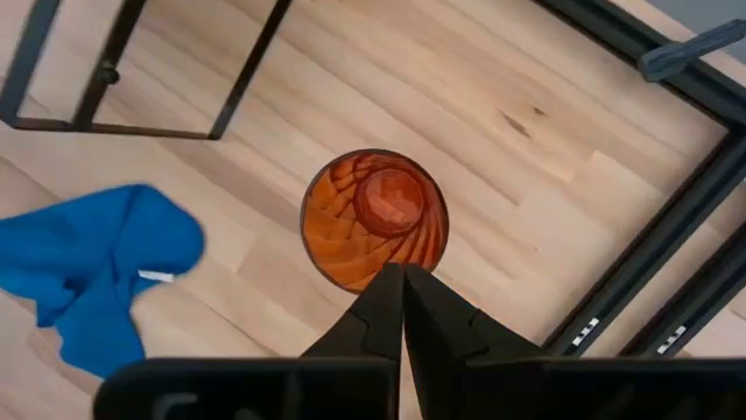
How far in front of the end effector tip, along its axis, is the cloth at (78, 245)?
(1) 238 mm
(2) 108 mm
(1)
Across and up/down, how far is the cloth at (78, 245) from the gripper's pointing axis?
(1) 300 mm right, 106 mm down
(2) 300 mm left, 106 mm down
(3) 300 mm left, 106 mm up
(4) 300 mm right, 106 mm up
(2)
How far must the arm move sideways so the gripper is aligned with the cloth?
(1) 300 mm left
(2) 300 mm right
(1)
